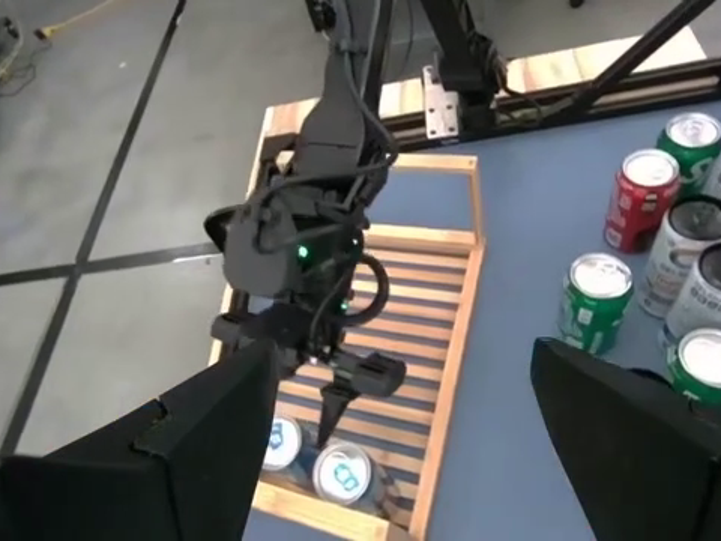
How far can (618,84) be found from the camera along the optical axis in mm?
759

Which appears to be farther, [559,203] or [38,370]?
[38,370]

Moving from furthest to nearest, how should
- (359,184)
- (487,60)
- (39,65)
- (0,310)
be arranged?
(39,65), (0,310), (487,60), (359,184)

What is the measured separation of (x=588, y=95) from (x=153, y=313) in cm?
160.8

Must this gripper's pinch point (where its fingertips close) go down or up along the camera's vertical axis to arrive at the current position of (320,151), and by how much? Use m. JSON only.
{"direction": "up", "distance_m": 0.120}

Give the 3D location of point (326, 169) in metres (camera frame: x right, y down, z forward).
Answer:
(-0.028, -0.083, 0.399)

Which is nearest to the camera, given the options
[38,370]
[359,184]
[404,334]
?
[359,184]

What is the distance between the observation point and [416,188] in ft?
2.577

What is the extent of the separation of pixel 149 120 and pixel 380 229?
2.372 m

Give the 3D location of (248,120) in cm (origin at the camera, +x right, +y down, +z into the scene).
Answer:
(-54.9, -73.3, 239.0)

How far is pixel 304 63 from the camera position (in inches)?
100.98

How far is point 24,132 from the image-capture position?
2936 mm

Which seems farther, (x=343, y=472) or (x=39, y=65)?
(x=39, y=65)

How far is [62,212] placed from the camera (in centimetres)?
235.3

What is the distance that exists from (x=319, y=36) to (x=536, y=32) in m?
1.156

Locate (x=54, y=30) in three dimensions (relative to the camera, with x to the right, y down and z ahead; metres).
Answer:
(-2.402, -1.883, 3.798)

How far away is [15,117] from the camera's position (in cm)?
309.0

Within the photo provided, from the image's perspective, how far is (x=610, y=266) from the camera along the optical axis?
480 millimetres

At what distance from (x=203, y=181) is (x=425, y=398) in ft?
6.225

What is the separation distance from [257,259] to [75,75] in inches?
142.14

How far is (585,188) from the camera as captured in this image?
69.8 centimetres

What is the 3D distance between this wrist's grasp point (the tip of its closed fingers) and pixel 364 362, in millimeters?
316

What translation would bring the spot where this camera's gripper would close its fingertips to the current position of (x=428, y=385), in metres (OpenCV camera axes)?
(0.072, 0.118, 0.473)

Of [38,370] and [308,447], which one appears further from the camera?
[38,370]

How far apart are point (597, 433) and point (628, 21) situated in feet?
8.388

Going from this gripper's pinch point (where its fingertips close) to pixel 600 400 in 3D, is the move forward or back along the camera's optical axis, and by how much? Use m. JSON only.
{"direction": "back", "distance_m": 0.029}

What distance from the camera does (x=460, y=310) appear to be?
616 mm
